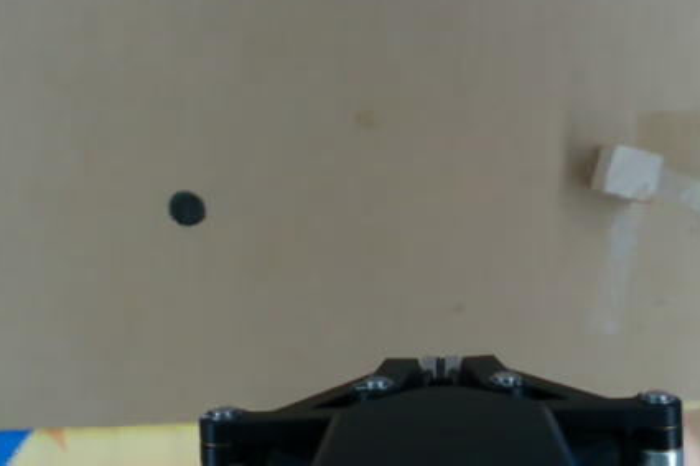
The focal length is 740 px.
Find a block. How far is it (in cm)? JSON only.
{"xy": [628, 168], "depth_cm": 45.8}
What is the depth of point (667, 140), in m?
0.47
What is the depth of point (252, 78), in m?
0.46
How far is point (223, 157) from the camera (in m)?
0.46
